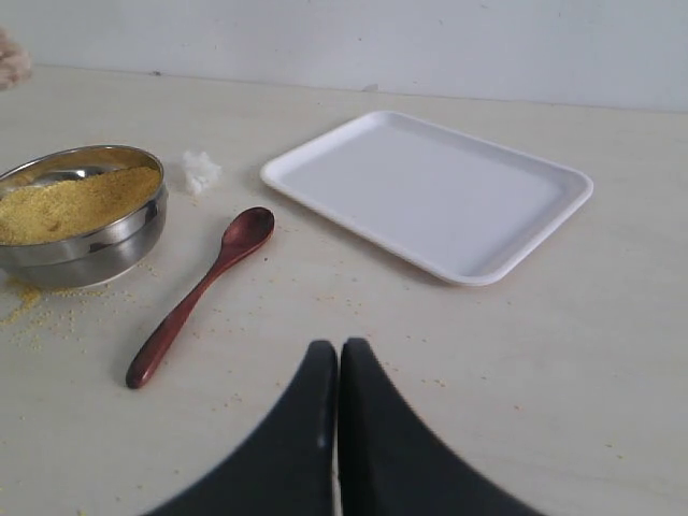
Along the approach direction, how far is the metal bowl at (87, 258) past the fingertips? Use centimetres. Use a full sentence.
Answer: Depth-wise, along the approach, the metal bowl at (87, 258) lies in front of the fingers by 23.5 cm.
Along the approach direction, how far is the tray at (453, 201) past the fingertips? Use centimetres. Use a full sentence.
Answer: Depth-wise, along the approach, the tray at (453, 201) lies in front of the fingers by 34.7 cm.
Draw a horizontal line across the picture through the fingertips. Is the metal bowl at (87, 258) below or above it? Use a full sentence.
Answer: In the picture, the metal bowl at (87, 258) is above the fingertips.
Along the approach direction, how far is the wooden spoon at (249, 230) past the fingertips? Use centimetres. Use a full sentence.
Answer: Depth-wise, along the approach, the wooden spoon at (249, 230) lies in front of the fingers by 31.4 cm.
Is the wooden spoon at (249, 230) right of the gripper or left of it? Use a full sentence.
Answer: Relative to the gripper, the wooden spoon at (249, 230) is on the left.
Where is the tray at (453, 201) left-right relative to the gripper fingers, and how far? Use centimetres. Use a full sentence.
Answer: Measured sideways from the fingers, the position of the tray at (453, 201) is 10.3 cm right.
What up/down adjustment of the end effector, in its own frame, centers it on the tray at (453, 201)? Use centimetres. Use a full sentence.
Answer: The up/down move of the end effector in its own frame that lines it up with the tray at (453, 201) is 6.4 cm down.
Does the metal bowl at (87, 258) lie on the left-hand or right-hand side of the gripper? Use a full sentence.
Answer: Horizontally, the metal bowl at (87, 258) is offset from the gripper to the left.
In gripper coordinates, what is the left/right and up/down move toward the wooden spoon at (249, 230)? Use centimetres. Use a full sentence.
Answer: Aligning the claw with the wooden spoon at (249, 230) in the tool frame takes 7.2 cm left and 7.8 cm down.
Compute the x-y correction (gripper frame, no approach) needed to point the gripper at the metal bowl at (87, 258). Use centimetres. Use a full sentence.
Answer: The alignment correction needed for the metal bowl at (87, 258) in the tool frame is 16.9 cm left and 7.0 cm down.
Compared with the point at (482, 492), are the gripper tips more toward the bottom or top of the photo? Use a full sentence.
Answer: The gripper tips are closer to the top edge than the point at (482, 492).
